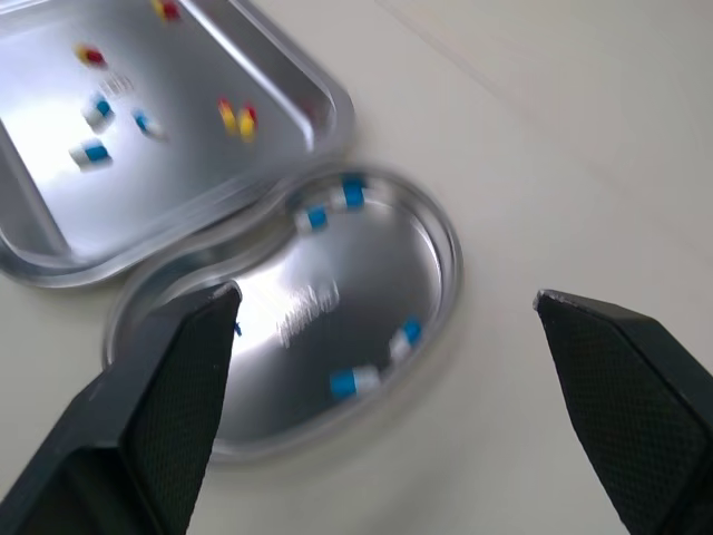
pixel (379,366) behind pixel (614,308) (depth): 128 mm
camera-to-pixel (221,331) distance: 87 mm
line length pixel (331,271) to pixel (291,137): 104 mm
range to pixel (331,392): 202 mm
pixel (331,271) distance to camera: 234 mm
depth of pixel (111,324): 191 mm
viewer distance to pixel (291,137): 282 mm
